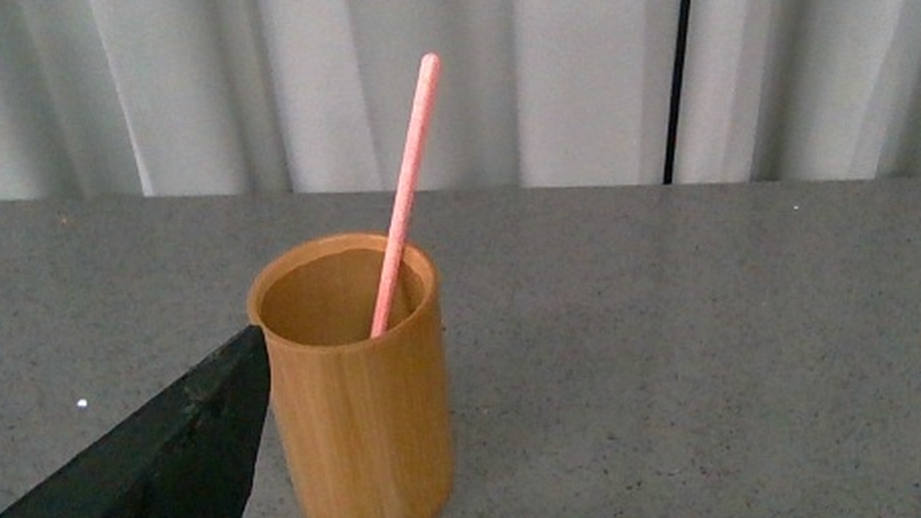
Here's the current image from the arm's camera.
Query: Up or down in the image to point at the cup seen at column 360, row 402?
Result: down
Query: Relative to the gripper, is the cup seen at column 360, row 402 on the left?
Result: yes
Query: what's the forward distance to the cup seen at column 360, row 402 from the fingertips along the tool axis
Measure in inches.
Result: roughly 6.2in
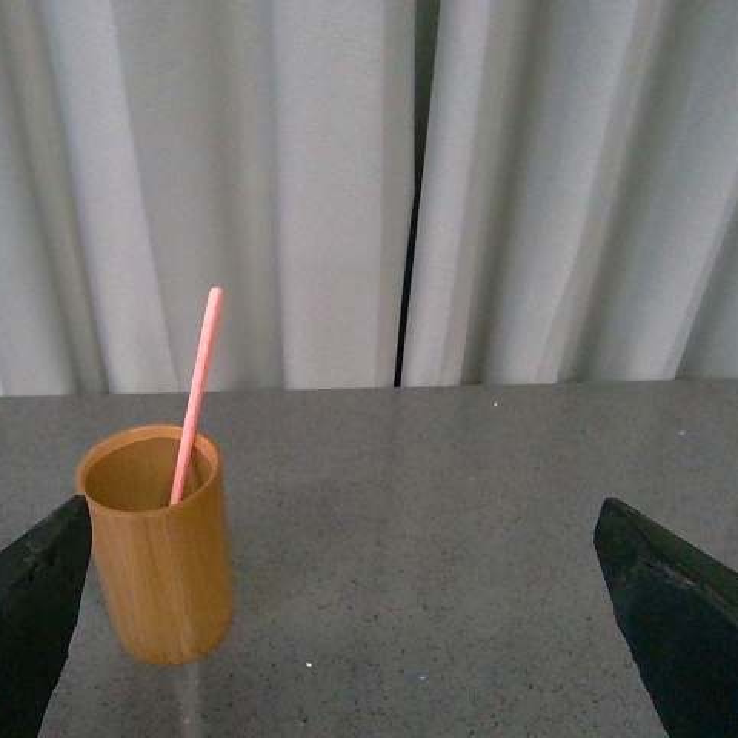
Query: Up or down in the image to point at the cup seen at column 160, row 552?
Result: down
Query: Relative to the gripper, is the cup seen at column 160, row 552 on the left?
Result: yes
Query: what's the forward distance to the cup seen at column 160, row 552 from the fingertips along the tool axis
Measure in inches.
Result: roughly 6.1in
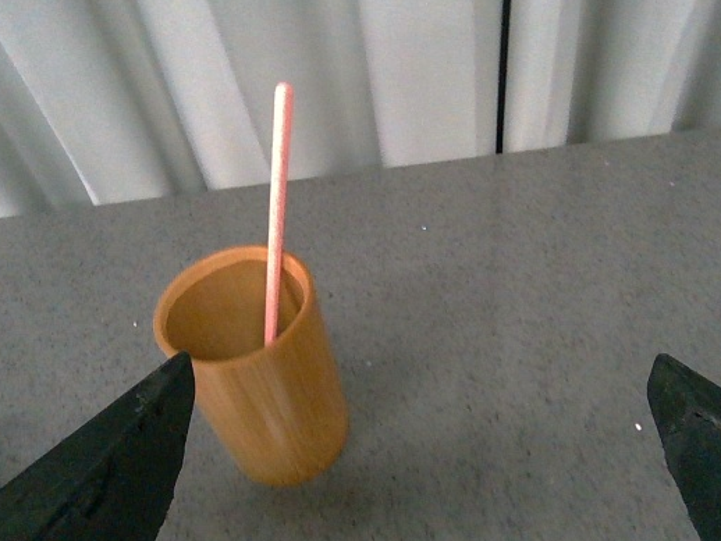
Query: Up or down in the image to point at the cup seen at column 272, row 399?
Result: down
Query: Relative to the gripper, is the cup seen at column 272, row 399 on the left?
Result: yes
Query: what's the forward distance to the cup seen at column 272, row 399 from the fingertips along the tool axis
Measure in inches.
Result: roughly 4.7in
